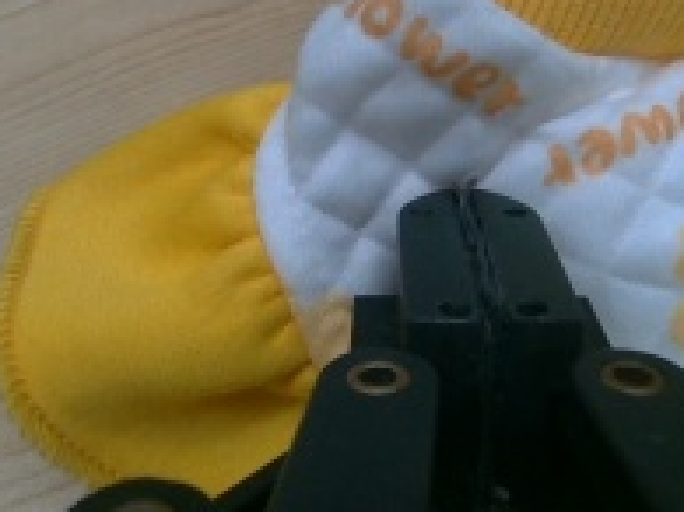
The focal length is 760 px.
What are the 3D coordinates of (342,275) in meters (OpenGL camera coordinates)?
(0.000, -0.002, -0.098)

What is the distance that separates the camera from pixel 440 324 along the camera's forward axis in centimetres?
7.5

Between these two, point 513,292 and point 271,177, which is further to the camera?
point 271,177

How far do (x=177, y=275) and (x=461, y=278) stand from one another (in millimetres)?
37

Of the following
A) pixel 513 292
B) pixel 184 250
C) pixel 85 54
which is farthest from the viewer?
pixel 85 54

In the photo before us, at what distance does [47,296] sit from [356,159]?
42mm

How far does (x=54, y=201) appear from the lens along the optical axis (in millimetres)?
105

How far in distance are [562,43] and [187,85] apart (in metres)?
0.07

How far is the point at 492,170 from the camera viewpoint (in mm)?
99

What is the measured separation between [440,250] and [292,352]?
0.02 m

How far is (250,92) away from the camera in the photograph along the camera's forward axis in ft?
0.36

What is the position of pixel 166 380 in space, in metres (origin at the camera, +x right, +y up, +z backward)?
(-0.021, -0.015, -0.093)

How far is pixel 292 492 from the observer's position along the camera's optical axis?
0.188 feet

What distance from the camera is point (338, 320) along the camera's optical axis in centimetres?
9.6

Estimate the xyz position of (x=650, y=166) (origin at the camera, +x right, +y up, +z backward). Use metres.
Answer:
(0.039, 0.011, -0.093)

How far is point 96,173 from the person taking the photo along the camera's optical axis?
0.349 feet

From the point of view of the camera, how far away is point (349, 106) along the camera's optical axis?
0.10m

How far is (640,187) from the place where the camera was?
93 millimetres

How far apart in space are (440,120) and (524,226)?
0.02 metres

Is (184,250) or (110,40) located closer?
(184,250)

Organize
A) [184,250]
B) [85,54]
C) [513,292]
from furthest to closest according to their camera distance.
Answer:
[85,54]
[184,250]
[513,292]

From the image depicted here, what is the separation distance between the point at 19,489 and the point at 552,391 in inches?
3.08

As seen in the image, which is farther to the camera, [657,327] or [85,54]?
[85,54]
